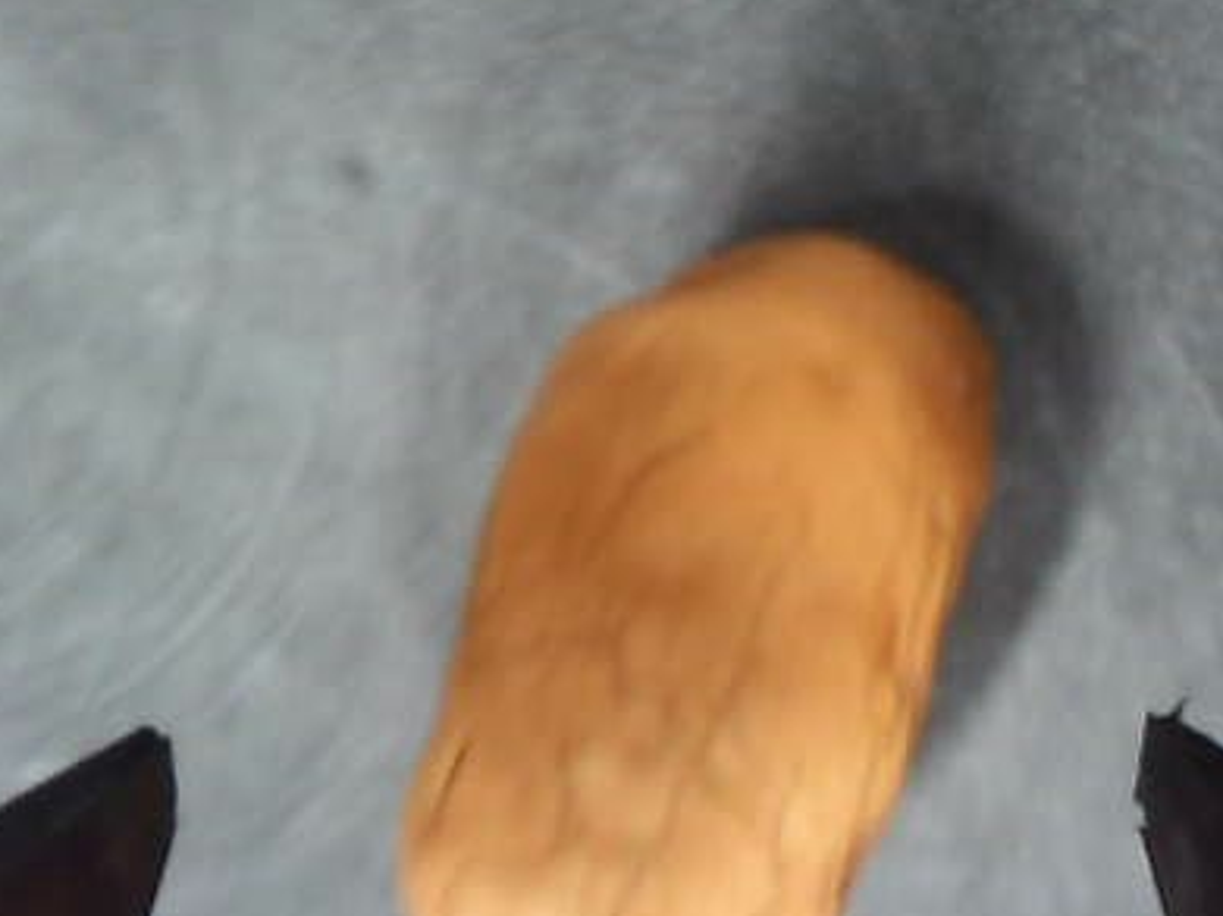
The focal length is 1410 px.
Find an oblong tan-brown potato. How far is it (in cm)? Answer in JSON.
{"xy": [738, 500], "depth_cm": 12.9}
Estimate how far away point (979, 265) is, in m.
0.165
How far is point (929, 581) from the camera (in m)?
0.132
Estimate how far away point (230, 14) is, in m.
0.183
